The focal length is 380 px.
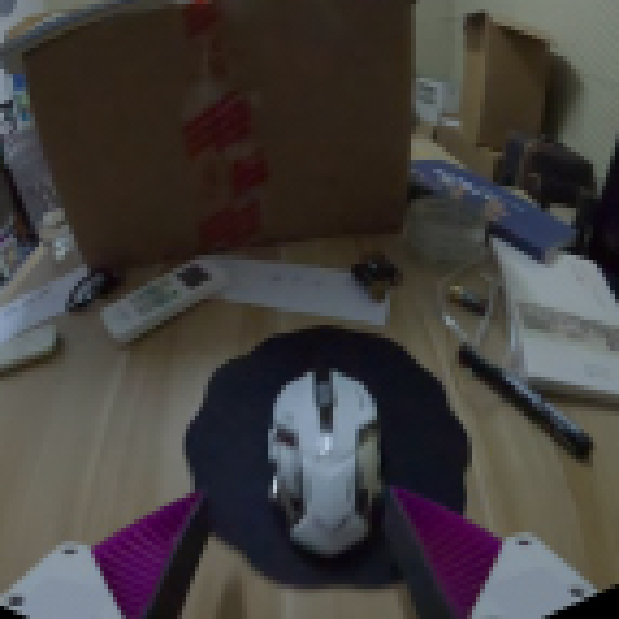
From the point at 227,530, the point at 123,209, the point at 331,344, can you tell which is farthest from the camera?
the point at 123,209

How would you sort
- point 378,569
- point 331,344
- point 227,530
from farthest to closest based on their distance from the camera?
point 331,344 > point 227,530 > point 378,569

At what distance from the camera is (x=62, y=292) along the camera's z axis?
41.0 centimetres

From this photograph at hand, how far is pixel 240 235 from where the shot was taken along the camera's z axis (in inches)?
17.29

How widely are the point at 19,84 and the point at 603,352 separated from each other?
3847mm

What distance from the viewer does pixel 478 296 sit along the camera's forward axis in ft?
1.176

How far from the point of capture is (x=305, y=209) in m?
0.435

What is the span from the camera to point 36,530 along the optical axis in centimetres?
18.4

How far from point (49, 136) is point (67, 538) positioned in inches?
15.12

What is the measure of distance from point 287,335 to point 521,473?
0.739 ft

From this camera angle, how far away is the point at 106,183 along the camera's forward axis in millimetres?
356

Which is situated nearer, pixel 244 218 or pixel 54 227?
pixel 244 218

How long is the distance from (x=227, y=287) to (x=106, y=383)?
6.26 inches

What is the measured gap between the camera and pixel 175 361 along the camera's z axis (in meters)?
0.314

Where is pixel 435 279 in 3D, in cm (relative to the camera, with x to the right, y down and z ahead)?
(13.7, -3.5, 39.8)

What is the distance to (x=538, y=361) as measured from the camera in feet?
0.921

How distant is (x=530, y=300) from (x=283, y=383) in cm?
26.3

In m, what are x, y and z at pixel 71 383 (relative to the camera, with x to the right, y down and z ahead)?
(-0.219, 0.063, 0.295)

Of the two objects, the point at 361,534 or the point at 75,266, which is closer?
the point at 361,534

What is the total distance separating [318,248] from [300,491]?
1.013ft

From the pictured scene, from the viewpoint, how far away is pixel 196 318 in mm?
356

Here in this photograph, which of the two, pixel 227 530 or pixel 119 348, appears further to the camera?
pixel 119 348

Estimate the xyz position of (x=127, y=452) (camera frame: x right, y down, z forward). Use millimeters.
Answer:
(-134, 104, 243)
